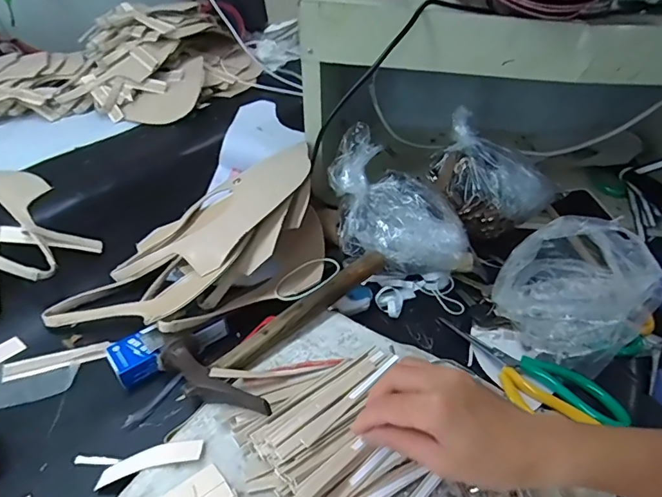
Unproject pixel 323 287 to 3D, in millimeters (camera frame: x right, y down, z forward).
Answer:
(-7, 40, 485)

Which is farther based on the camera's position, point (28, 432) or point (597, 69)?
point (597, 69)

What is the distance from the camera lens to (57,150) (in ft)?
2.16

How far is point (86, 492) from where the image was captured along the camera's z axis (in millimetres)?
375

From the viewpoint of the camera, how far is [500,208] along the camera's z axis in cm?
57.1

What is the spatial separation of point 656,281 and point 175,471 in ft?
1.38

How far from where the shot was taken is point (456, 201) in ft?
1.88

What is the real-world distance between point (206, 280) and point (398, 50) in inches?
12.25

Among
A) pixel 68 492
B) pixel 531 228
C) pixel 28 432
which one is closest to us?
pixel 68 492

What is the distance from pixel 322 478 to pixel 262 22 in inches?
39.27

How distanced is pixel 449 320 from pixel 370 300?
89 mm

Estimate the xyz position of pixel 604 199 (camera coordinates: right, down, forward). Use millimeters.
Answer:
(401, -72, 653)

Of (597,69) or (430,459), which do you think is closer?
(430,459)

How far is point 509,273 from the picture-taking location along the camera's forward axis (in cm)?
45.0

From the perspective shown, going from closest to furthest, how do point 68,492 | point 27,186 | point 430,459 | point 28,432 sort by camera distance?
point 430,459, point 68,492, point 28,432, point 27,186

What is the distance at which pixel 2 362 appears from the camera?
0.47 m

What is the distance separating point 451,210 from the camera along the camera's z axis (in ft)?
1.77

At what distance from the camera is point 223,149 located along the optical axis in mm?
660

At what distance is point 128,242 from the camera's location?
581 mm

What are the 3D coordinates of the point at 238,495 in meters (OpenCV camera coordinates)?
(-0.066, 0.178, 0.344)

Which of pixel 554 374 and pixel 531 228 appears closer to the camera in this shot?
pixel 554 374

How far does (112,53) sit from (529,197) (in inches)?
25.98

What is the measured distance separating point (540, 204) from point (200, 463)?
1.584ft
